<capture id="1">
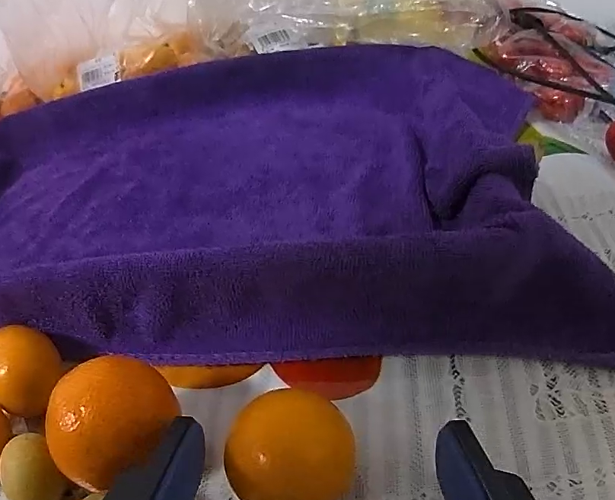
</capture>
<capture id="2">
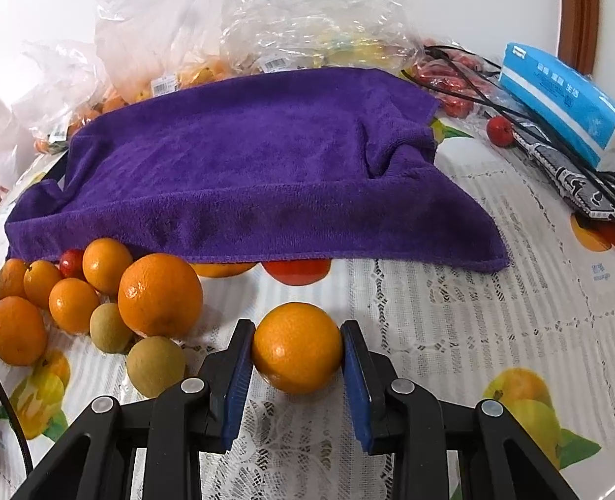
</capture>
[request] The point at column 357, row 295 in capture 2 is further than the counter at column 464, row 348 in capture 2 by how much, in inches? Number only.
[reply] 1.0
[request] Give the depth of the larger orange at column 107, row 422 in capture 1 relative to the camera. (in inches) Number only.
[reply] 4.1
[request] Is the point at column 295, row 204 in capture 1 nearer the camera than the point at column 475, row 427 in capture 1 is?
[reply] no
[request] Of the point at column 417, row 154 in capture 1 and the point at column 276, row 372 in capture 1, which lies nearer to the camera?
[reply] point at column 276, row 372 in capture 1
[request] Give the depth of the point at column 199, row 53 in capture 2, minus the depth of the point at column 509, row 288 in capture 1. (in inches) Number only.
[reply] 7.0
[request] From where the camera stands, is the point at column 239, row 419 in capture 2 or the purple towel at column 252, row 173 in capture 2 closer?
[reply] point at column 239, row 419 in capture 2
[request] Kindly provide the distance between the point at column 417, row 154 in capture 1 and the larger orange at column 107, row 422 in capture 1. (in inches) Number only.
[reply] 6.9
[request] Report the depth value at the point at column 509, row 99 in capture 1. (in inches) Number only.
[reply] 9.8
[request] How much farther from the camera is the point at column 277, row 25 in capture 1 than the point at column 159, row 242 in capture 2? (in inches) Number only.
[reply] 5.9
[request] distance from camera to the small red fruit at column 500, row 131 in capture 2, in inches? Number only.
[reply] 8.3
